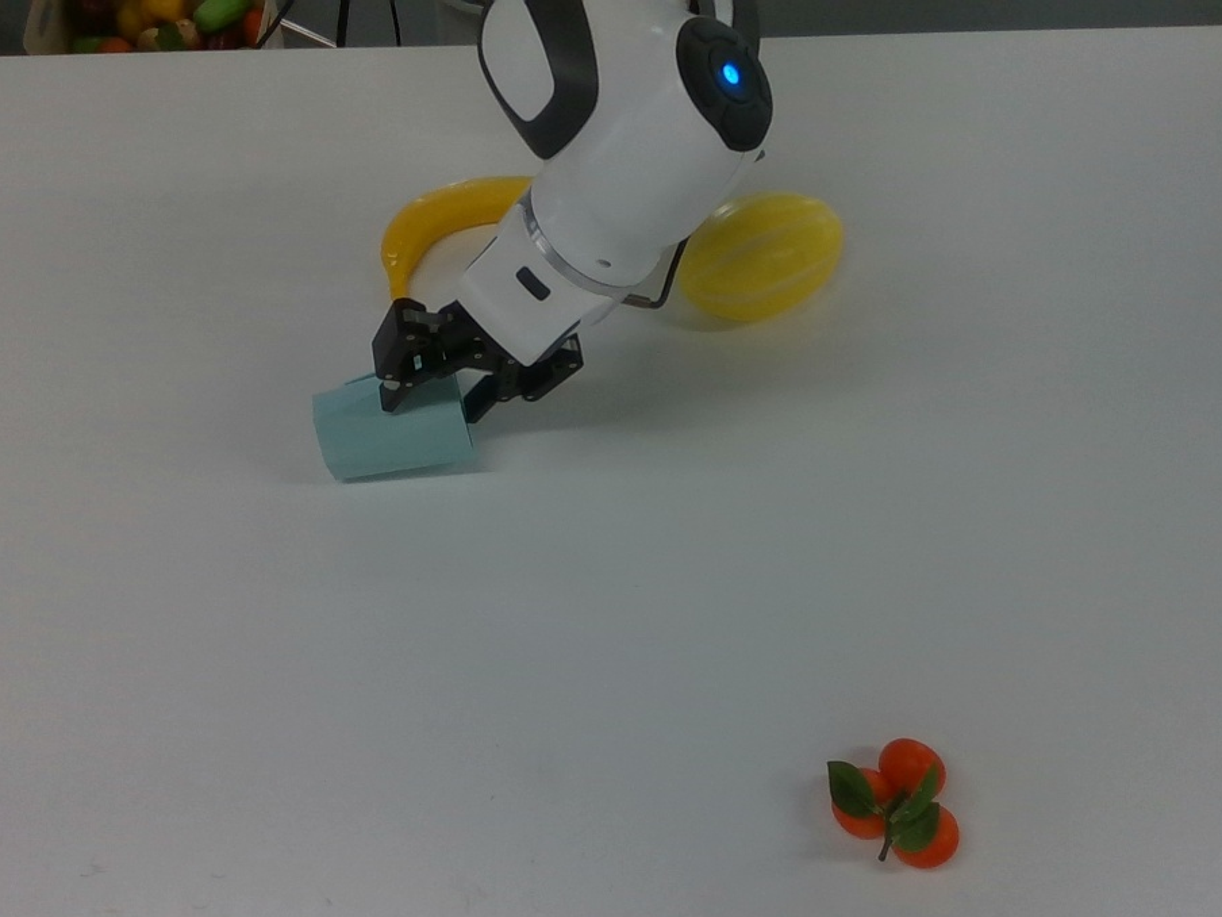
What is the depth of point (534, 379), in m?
0.868
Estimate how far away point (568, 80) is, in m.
0.635
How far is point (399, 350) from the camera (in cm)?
78.1
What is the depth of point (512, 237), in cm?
68.7
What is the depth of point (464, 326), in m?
0.772
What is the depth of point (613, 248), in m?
0.673
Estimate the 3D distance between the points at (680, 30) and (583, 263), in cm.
13.6
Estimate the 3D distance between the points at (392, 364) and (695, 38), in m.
0.299
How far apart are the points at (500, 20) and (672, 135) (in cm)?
13.0
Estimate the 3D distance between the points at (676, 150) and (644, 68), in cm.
4.4
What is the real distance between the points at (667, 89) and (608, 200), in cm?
6.9
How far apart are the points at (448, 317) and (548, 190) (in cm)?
13.5
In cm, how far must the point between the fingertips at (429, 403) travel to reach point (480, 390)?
3.9
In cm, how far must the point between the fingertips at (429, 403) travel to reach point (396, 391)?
4.6
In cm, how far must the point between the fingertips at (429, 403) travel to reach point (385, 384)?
5.1
